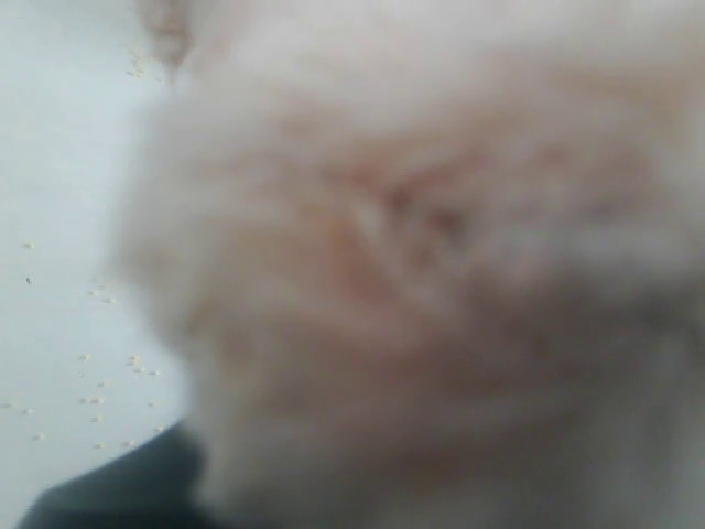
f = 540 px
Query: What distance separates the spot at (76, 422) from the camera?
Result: 20.5 centimetres.
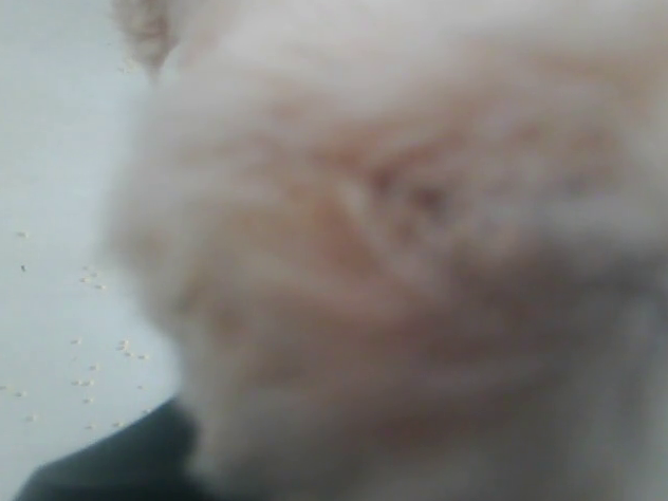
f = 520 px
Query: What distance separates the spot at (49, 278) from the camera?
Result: 20.7 centimetres.
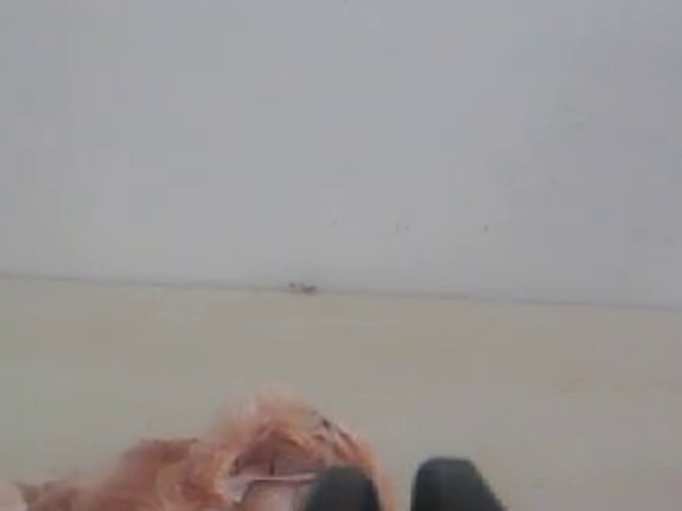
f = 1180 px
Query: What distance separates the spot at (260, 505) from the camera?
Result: 33.8 centimetres.
